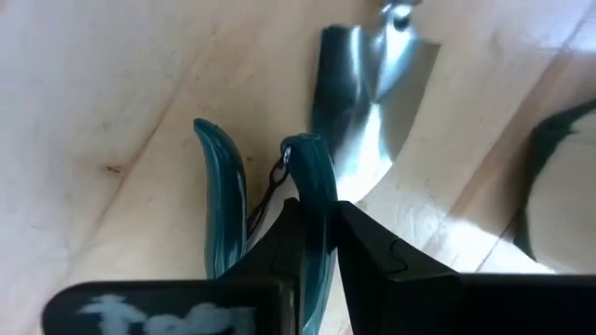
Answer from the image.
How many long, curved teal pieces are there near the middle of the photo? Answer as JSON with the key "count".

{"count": 2}

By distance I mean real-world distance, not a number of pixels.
Compute the norm of the vector from point (306,154) to point (562,152). Roughly is fine. Answer in a sentence.

It's about 12 centimeters.

So how much further back is the spot at (316,177) than point (451,302), then? Roughly is fine. Answer in a sentence.

The gap is 6 centimeters.

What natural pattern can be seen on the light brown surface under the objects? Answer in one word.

Woodgrain

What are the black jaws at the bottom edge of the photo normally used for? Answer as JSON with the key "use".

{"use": "gripping and holding objects"}

Tell me how far it is between point (18,50) and point (343,163). Roughly is fine. Tell me briefly.

About 11 centimeters apart.

Give an estimate of the distance between point (527,17) and the spot at (316,177). Roughly is fine. Tell me briefly.

Straight line: 12 centimeters.

